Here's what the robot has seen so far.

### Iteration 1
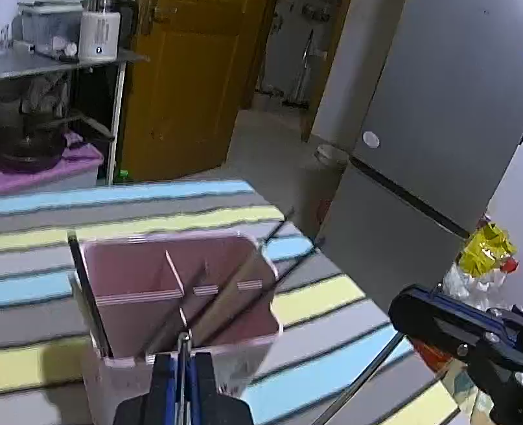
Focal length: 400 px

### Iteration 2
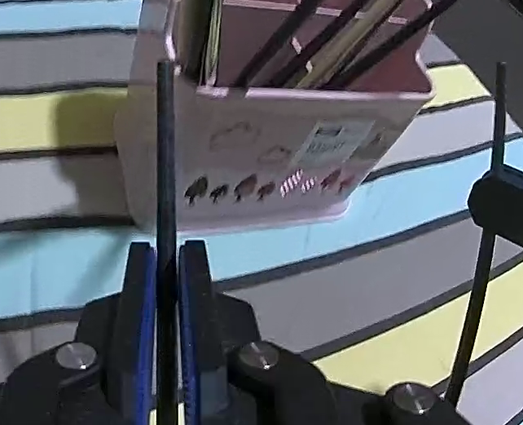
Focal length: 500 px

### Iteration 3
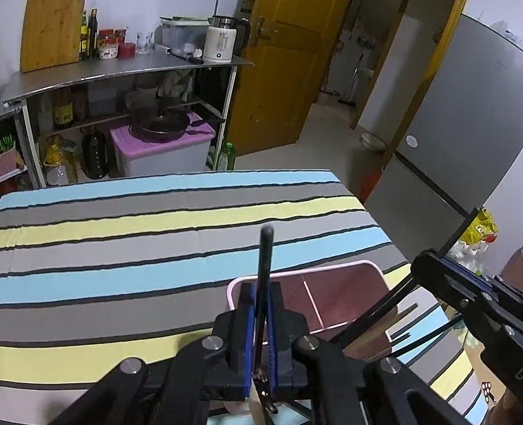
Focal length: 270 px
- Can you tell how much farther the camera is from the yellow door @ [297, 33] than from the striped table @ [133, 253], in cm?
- 106.4 centimeters
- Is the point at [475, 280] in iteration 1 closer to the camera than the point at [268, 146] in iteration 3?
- yes
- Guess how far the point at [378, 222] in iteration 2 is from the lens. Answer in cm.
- 33.7 centimeters
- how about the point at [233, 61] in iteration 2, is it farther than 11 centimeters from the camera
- yes
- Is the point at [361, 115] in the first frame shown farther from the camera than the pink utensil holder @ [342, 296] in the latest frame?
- yes
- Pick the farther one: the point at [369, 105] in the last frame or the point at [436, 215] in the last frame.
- the point at [369, 105] in the last frame
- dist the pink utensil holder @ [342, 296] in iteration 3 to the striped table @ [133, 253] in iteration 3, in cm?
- 27.2 centimeters
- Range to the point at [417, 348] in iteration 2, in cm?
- 29.5 centimeters
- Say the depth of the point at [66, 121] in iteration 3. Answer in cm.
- 101.0 centimeters
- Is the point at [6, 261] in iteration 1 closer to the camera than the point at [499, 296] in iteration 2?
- no
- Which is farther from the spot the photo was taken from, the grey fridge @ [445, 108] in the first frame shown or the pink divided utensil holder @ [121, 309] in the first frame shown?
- the grey fridge
